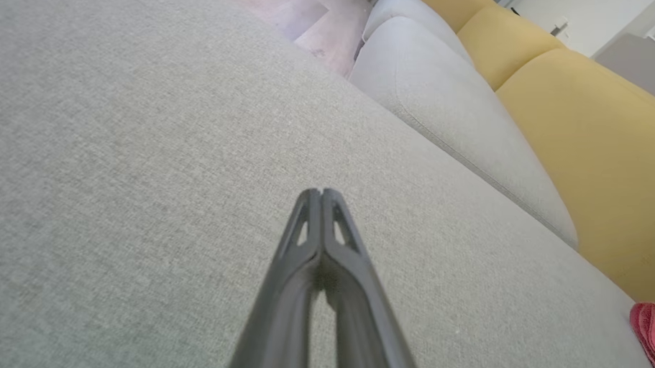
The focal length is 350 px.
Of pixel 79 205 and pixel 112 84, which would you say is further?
pixel 112 84

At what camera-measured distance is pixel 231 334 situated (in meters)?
0.151

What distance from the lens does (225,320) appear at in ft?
0.501

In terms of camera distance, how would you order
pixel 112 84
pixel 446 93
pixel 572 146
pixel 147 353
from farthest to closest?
1. pixel 572 146
2. pixel 446 93
3. pixel 112 84
4. pixel 147 353

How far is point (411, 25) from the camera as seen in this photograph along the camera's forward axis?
4.403 feet

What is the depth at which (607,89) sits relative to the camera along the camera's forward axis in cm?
104.1

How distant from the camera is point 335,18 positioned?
214.4 centimetres

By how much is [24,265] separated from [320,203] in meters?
0.116

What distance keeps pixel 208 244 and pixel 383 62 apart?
83.2 centimetres

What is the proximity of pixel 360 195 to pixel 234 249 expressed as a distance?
0.113 m

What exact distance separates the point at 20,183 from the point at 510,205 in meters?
0.501

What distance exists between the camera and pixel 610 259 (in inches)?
29.23

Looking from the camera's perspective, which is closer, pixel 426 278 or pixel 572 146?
pixel 426 278

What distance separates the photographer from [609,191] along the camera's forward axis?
0.822 m

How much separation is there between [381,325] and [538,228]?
0.492 m

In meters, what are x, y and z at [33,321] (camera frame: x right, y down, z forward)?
(-0.102, 0.048, 0.117)

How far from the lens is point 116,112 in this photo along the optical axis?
18.4 centimetres

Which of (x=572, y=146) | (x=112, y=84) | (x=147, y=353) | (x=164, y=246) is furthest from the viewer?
(x=572, y=146)

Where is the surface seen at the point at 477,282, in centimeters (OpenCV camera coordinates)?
(11.6, 7.7, 27.6)

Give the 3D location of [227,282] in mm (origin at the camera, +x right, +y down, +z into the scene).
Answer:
(-46, 46, 163)

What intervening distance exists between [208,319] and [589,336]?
1.167 ft

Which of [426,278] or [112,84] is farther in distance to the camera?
[426,278]

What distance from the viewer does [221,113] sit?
0.230m
